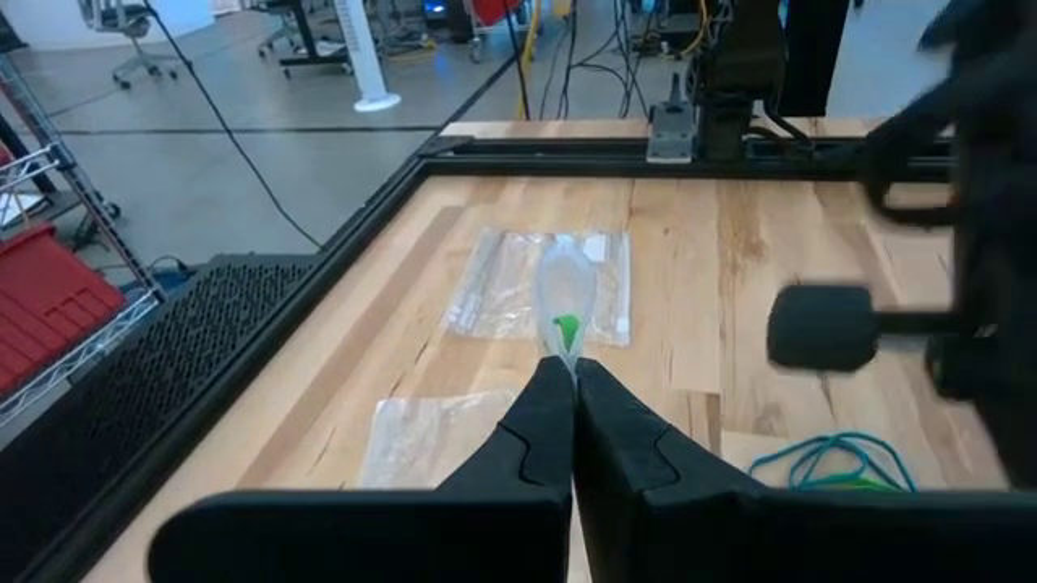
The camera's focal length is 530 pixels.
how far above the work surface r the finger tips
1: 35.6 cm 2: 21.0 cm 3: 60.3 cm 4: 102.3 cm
2: 21.0 cm
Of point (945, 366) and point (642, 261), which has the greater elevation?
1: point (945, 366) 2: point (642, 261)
1: point (945, 366)
